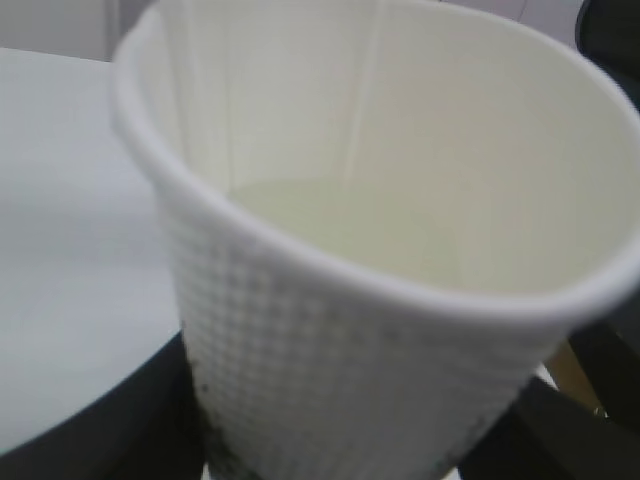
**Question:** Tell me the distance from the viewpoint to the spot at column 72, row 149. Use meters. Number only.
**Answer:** 0.347

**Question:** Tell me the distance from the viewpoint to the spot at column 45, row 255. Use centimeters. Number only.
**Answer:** 26.2

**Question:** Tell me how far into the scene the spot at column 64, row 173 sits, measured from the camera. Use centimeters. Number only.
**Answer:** 32.4

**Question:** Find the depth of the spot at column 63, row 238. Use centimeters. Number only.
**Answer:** 27.6

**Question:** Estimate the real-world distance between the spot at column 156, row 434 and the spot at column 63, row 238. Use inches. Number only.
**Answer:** 9.4

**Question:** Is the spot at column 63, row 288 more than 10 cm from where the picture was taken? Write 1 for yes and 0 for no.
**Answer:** 1

